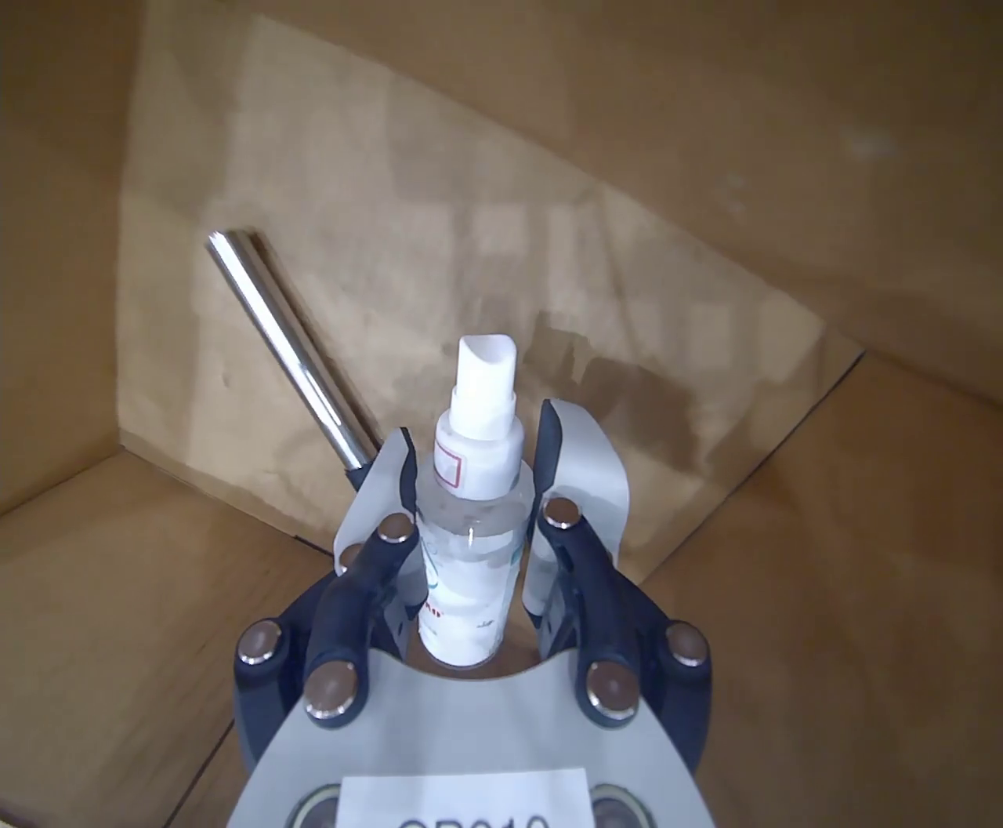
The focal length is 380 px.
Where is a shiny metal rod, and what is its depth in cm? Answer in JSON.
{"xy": [283, 345], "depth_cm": 15.0}
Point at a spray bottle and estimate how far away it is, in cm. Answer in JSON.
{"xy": [474, 503], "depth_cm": 10.4}
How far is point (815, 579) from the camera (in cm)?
11.5
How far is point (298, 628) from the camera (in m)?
0.07
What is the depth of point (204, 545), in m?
0.19
